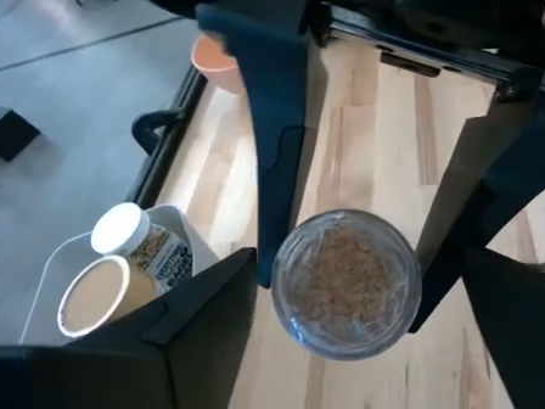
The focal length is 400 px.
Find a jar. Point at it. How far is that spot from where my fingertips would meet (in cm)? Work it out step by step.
Where the fingertips would meet: pixel (364, 262), depth ≈ 11.0 cm
Jar: pixel (347, 276), depth ≈ 9.9 cm
Ahead = object depth − fingertip depth = 9.9 − 11.0 = -1.1 cm
Right of the fingertips ≈ -0.5 cm
Down from the fingertips ≈ 0.2 cm
Total distance = √(ahead² + right² + down²) = √((-1.1)² + (-0.5)² + 0.2²) = 1.2 cm
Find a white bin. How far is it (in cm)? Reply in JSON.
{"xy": [74, 255], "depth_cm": 36.3}
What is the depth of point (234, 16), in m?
0.092
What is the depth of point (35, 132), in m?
2.737
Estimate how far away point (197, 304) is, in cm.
7.1
